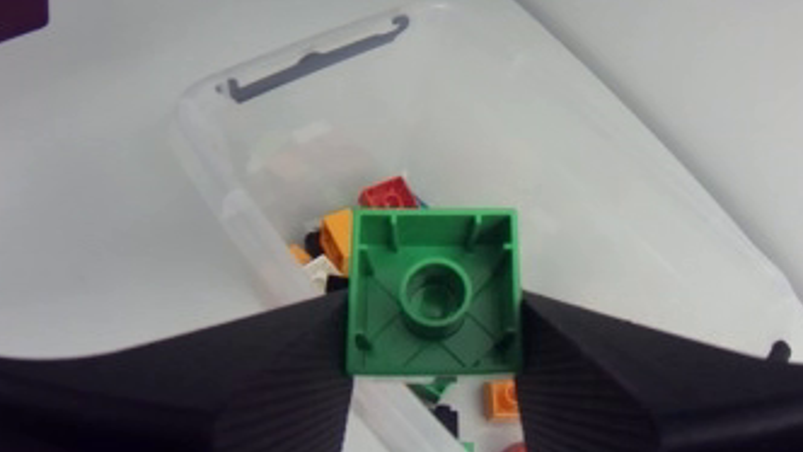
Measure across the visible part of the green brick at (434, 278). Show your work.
Physical size ≈ 3.1 cm
Edge pixels: (434, 209), (434, 373)
Size in pixels = 373 − 209 = 164 px
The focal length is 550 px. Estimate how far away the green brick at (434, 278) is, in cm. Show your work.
Distance from the camera = focal length × physical size ÷ size in pixels = 550 × 3.1 ÷ 164 = 10.4 cm
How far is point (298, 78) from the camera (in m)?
0.289
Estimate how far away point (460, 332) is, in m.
0.098
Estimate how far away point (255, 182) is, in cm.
31.1
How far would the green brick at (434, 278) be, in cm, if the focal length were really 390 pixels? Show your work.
Distance from the camera = focal length × physical size ÷ size in pixels = 390 × 3.1 ÷ 164 = 7.4 cm
